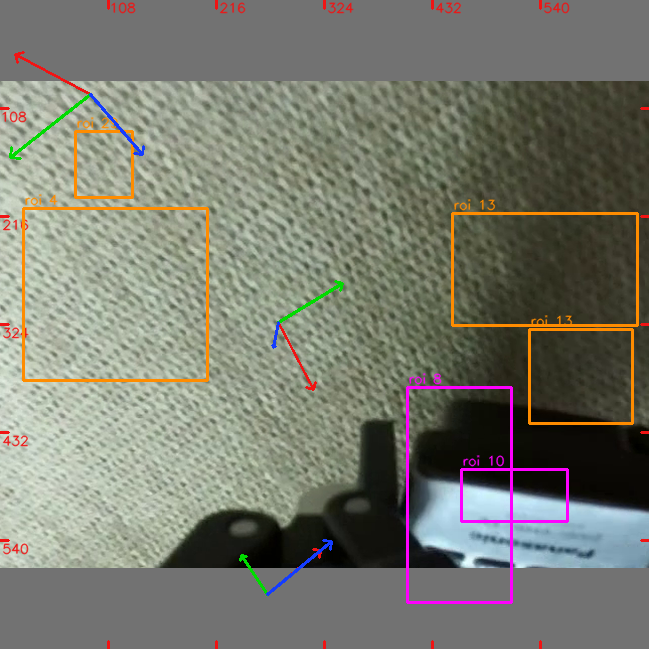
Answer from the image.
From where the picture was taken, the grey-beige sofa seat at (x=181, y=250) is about 198 mm away.
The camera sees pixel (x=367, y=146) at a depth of 177 mm.
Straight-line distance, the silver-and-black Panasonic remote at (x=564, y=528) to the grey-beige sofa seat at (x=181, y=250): 119 mm.
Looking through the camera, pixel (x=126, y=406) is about 223 mm away.
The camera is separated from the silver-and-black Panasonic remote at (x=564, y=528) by 136 mm.
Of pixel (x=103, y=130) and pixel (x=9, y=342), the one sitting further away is pixel (x=9, y=342).
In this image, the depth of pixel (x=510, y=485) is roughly 134 mm.
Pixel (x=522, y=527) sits 138 mm from the camera.
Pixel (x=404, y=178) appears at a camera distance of 179 mm.
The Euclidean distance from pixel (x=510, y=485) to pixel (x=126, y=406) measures 129 mm.
